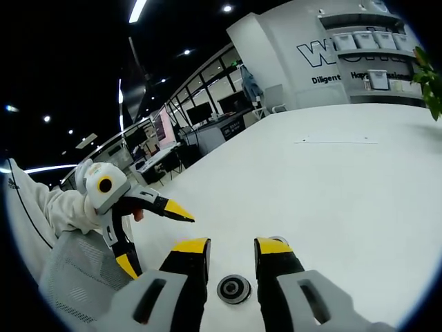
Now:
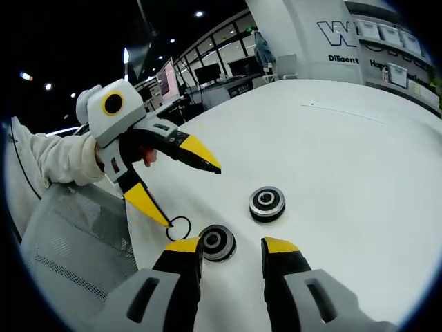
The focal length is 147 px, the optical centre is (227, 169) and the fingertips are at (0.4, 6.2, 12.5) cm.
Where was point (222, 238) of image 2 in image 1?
[239, 286]
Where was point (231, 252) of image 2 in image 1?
[247, 296]
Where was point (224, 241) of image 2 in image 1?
[241, 288]
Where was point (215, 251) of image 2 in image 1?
[233, 297]
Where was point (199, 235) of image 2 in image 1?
[218, 285]
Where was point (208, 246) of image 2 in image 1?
[227, 293]
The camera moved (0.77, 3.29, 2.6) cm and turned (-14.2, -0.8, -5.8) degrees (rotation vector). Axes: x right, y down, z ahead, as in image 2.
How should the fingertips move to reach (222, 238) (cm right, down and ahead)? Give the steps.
In image 1: (239, 286)
Lens distortion: too large to triangulate
Depth ≈ 14.0 cm
Right of the camera ≈ -0.6 cm
Down from the camera ≈ 7.2 cm
Offset = (right, down, depth) − fingertips = (-0.6, 7.2, 14.0) − (0.4, 6.2, 12.5) = (-1.0, 1.0, 1.5) cm
If I closed now, would that point be between the fingertips? maybe
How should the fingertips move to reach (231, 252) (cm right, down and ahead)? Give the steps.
In image 1: (247, 296)
Lens distortion: too large to triangulate
Depth ≈ 13.3 cm
Right of the camera ≈ 0.3 cm
Down from the camera ≈ 8.4 cm
Offset = (right, down, depth) − fingertips = (0.3, 8.4, 13.3) − (0.4, 6.2, 12.5) = (-0.1, 2.2, 0.8) cm
If I closed now, would that point be between the fingertips? no
